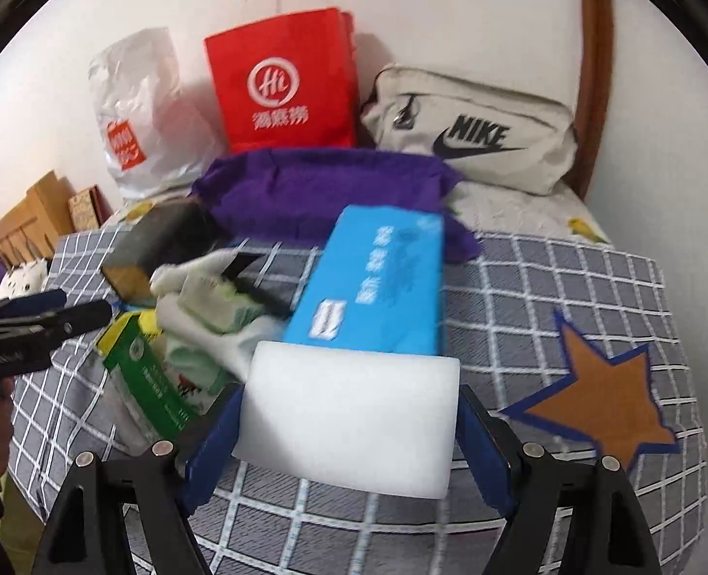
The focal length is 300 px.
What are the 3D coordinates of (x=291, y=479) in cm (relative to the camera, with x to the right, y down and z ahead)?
(-3.8, 11.7, 15.4)

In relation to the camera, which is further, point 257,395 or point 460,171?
point 460,171

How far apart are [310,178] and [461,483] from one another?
1.382ft

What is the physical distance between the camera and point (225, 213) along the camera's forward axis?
0.310 meters

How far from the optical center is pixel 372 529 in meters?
0.124

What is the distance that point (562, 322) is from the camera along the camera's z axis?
22.5cm

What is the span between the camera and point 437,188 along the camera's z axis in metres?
0.325

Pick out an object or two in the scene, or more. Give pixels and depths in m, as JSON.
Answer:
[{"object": "white sponge block", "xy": [352, 420], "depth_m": 0.093}, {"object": "checked bedspread", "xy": [561, 288], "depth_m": 0.248}]

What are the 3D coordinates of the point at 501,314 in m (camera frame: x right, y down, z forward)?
(0.126, 0.021, 0.234)

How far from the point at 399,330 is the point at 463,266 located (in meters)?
0.147

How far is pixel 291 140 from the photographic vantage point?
0.456 meters

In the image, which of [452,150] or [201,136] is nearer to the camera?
[452,150]

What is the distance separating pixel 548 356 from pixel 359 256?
6.76 inches

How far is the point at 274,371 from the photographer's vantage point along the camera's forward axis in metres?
0.104

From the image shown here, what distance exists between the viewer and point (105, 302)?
138mm

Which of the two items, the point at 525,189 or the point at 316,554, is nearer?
the point at 316,554

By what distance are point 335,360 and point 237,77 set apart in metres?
0.498

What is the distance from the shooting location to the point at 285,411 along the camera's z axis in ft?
0.318
